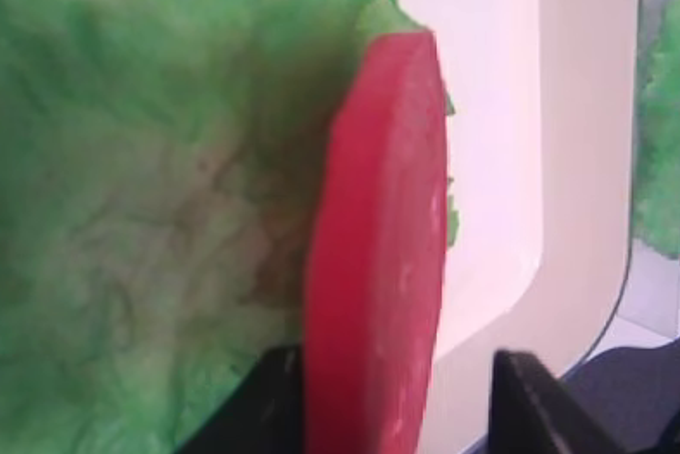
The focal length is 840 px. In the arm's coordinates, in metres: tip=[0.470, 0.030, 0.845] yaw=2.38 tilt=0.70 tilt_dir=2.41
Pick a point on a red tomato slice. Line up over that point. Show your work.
Red tomato slice: at (380, 280)
Where the gripper would land: (234, 274)
Error right in the image ≈ -0.009 m (measured in the arm's xy plane; from this camera angle, the point appears right of the landing spot)
Error up in the image ≈ 0.021 m
Image right, in the arm's axes = (cos(yaw), sin(yaw)) = (cos(2.38), sin(2.38)) = (-0.724, 0.690)
Image up, in the arm's axes = (-sin(yaw), cos(yaw)) = (-0.690, -0.724)
Move = error right × image right + error up × image up = -0.009 × (-0.724, 0.690) + 0.021 × (-0.690, -0.724) = (-0.008, -0.021) m
Target = tip + move = (0.470, 0.030) + (-0.008, -0.021) = (0.462, 0.009) m
Distance to move = √((-0.008)² + (-0.021)²) = 0.022 m
Lined up before the move (within 0.02 m)? 0.022 ≥ 0.02, so no
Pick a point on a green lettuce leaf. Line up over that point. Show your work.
Green lettuce leaf: at (69, 245)
Where the gripper would land: (234, 274)
Error right in the image ≈ -0.028 m
Error up in the image ≈ 0.013 m
Image right, in the arm's axes = (cos(yaw), sin(yaw)) = (cos(2.38), sin(2.38)) = (-0.724, 0.690)
Image up, in the arm's axes = (-sin(yaw), cos(yaw)) = (-0.690, -0.724)
Move = error right × image right + error up × image up = -0.028 × (-0.724, 0.690) + 0.013 × (-0.690, -0.724) = (0.011, -0.029) m
Target = tip + move = (0.470, 0.030) + (0.011, -0.029) = (0.481, 0.001) m
Distance to move = √(0.011² + (-0.029)²) = 0.031 m
Lined up before the move (within 0.02 m)? 0.031 ≥ 0.02, so no
